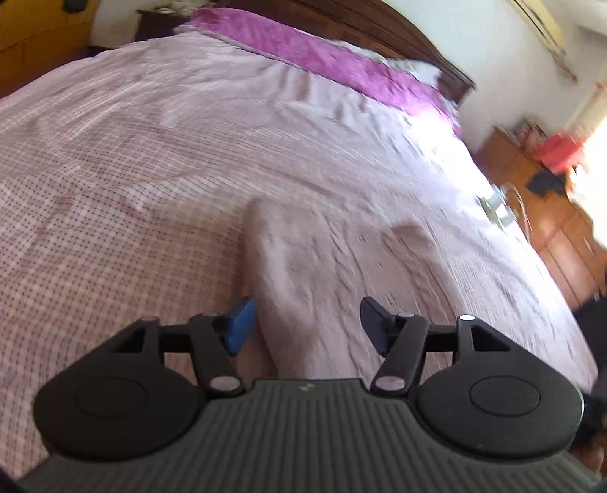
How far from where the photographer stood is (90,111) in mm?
292

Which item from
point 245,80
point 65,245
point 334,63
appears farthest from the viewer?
point 334,63

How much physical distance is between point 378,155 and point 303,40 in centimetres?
94.1

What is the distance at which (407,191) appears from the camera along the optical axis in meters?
0.538

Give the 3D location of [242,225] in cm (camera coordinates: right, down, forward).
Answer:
(-6.3, -1.0, 27.1)

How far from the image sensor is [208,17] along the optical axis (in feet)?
3.207

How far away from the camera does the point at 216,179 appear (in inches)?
12.04

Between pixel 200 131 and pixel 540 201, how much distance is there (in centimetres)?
212.1

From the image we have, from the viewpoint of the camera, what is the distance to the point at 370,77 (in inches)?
51.91

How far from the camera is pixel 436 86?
171.1cm

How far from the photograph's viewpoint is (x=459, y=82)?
176.0 cm

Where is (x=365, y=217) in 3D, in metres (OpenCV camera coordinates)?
(0.082, -0.025, 0.392)

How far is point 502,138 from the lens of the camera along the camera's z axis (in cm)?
194.2

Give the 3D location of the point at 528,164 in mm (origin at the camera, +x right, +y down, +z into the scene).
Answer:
(1705, -547, 1634)

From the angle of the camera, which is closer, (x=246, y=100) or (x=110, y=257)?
(x=110, y=257)

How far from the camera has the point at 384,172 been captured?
556 mm

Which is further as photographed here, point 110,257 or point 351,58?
point 351,58

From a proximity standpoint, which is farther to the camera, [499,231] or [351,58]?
[351,58]

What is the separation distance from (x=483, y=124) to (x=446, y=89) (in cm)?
55.5

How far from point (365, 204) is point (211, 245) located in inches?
9.80

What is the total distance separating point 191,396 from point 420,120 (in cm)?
172.1

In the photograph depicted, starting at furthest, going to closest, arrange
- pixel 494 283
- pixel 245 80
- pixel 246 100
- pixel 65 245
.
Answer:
pixel 245 80 > pixel 246 100 > pixel 494 283 > pixel 65 245

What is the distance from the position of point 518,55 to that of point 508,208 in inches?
77.66
